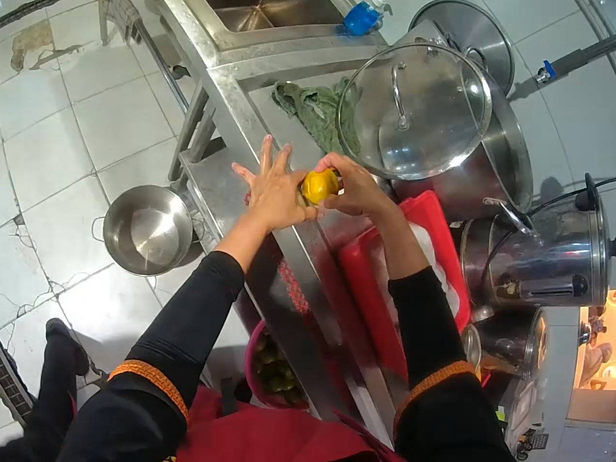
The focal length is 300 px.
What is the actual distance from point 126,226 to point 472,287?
118.8 centimetres

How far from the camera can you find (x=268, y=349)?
37.74 inches

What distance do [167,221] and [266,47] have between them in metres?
0.835

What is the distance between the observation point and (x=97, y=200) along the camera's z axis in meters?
1.021

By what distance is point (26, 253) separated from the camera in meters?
0.808

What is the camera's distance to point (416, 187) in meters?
0.584

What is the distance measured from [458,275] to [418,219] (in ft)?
0.472

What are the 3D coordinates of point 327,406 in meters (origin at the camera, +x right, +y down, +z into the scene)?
(0.084, 0.546, 0.821)

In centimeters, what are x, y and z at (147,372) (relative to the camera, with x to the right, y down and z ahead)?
(-14.0, 13.0, 21.9)

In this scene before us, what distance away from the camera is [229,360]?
1.182 metres

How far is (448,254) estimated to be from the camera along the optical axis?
0.547 metres

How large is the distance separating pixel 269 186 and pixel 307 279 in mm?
174

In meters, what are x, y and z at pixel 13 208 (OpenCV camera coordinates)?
(-1.217, -0.121, 0.787)

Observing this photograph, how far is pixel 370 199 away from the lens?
37.7cm

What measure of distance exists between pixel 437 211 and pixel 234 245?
0.388 m

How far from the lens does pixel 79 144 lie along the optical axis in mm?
992

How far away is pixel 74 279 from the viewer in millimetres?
916

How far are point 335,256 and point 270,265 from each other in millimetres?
375
